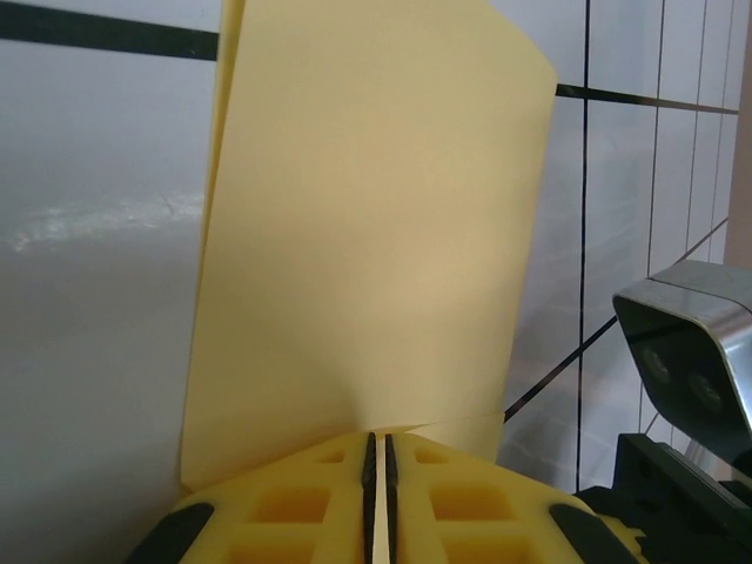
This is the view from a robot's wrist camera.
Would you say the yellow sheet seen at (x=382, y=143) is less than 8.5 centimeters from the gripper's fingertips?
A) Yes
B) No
A
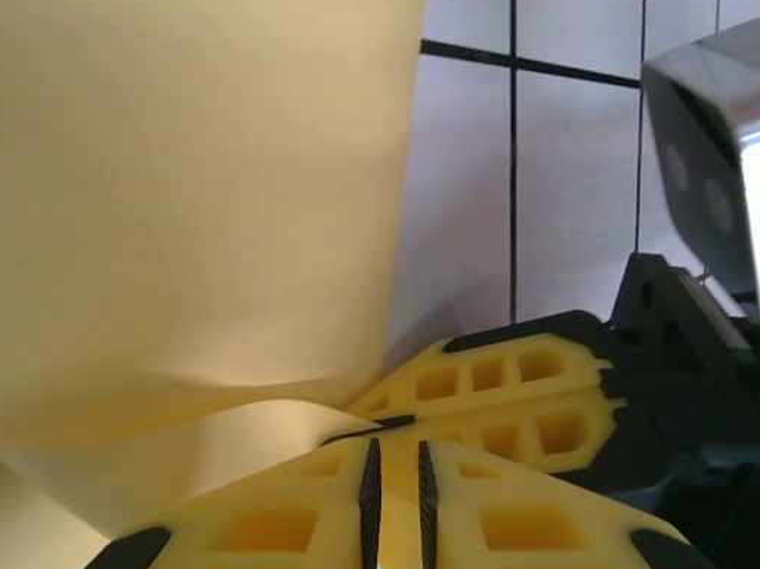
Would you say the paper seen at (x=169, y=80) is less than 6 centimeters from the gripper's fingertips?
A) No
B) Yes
A
